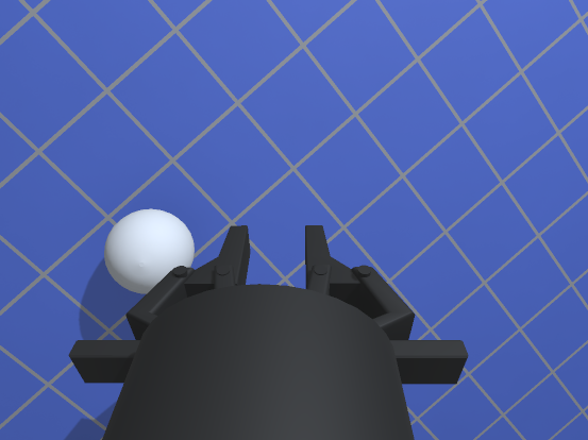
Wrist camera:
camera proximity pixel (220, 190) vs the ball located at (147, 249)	The ball located at (147, 249).
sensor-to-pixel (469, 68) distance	22.7 cm.
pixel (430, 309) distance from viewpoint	25.6 cm.
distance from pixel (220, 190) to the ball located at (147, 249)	5.7 cm.
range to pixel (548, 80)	23.6 cm.
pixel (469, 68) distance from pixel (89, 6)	20.7 cm.
